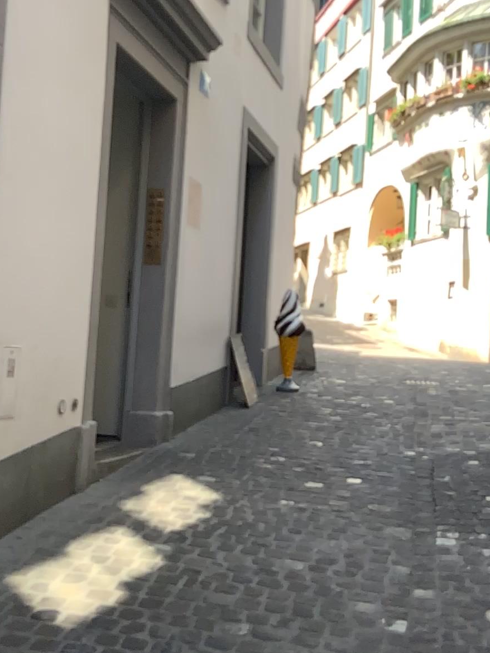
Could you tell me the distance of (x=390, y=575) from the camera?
3.58 metres

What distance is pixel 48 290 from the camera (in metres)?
4.15

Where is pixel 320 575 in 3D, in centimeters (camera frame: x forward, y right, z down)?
(355, 30, 98)

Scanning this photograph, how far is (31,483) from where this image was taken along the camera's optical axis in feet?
13.3

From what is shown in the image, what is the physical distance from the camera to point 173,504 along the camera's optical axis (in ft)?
14.3

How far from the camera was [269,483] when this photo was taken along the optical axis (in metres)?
4.85

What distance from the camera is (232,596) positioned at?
329 cm

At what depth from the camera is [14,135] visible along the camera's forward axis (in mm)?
3660

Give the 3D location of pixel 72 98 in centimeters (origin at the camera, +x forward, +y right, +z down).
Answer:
(429, -84, -111)

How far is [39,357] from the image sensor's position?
161 inches

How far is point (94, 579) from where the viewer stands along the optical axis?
335 cm
